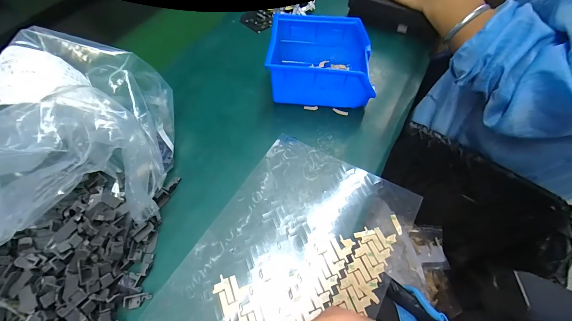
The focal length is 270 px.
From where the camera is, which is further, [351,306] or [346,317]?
[351,306]

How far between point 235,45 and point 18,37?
265 mm

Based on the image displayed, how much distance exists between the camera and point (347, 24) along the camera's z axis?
1.195ft

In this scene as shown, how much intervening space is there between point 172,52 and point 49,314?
0.363m

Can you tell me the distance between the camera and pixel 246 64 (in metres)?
0.417

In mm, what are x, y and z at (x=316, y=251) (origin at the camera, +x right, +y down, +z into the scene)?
(31, 93, 278)

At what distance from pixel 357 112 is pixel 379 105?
0.034 meters

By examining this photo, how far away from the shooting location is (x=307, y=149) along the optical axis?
0.343m

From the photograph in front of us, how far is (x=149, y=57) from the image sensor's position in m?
0.414

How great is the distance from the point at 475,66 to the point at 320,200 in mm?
271

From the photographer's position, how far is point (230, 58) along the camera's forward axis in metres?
0.424

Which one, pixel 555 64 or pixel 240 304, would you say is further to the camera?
pixel 555 64

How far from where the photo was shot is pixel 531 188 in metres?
0.488

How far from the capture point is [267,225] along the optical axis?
294mm

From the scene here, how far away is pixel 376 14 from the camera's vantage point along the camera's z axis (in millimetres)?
451

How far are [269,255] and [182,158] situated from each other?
0.538 ft

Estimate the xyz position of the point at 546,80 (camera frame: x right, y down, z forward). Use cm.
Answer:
(28.4, -8.7, 30.3)

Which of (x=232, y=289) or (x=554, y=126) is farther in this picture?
(x=554, y=126)

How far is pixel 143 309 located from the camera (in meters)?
0.249

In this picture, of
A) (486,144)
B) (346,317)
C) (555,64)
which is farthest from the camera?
(486,144)

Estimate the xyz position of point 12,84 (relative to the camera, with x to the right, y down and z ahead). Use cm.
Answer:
(-22.1, -6.1, 21.5)

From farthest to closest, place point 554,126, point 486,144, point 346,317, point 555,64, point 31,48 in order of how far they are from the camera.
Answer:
point 486,144, point 554,126, point 555,64, point 31,48, point 346,317

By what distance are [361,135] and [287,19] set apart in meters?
0.185
